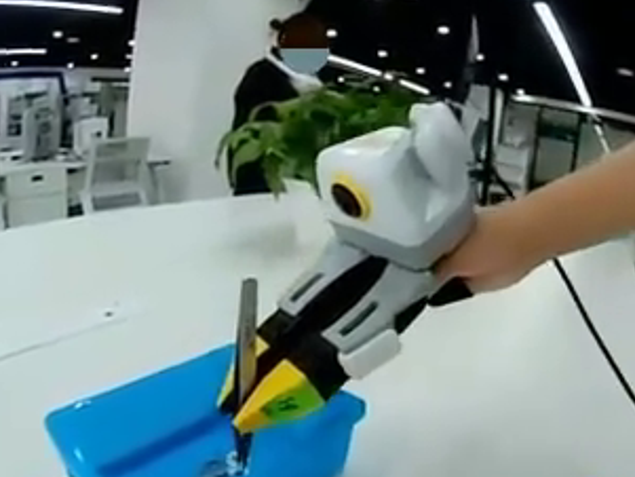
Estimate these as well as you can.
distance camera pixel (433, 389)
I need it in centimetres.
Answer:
Approx. 38.1 cm.
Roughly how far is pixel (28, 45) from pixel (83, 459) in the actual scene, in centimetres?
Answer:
Approx. 608.5 cm.
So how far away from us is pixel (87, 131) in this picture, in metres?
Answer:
Approx. 3.245 m.
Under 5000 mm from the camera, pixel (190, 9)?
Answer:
Yes.
